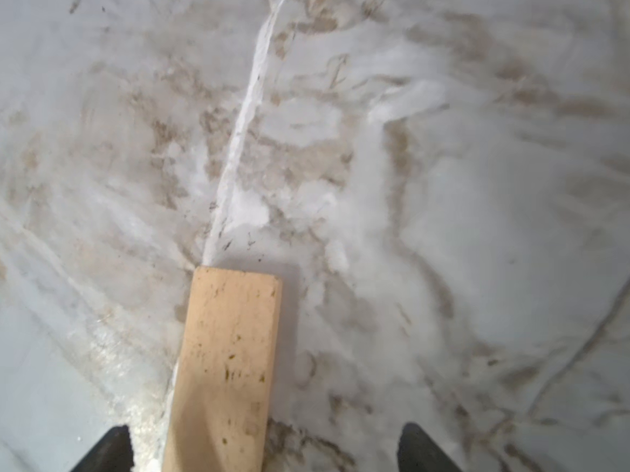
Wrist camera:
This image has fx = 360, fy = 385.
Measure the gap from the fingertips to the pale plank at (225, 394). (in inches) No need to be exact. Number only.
1
